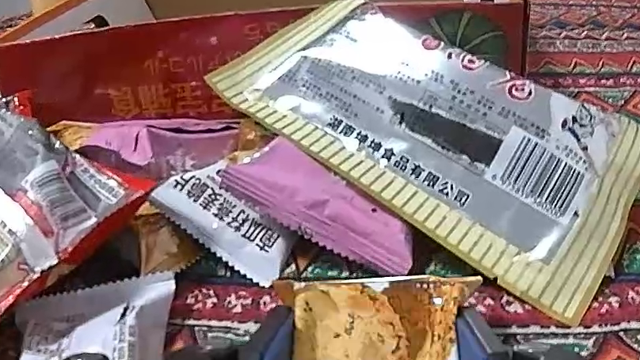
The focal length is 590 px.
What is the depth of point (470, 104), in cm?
21.7
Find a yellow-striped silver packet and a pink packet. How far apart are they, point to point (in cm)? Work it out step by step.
Yellow-striped silver packet: pixel (524, 180), depth ≈ 20.6 cm
Pink packet: pixel (295, 191), depth ≈ 21.5 cm
Difference across the image ≈ 8.2 cm
Depth difference = 21.5 - 20.6 = 0.9 cm
Total distance = √(difference across the image² + depth difference²) = √(8.2² + 0.9²) = 8.2 cm
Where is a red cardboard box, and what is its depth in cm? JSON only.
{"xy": [133, 47], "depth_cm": 30.4}
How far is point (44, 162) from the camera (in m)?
0.199
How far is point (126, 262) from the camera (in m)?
0.213
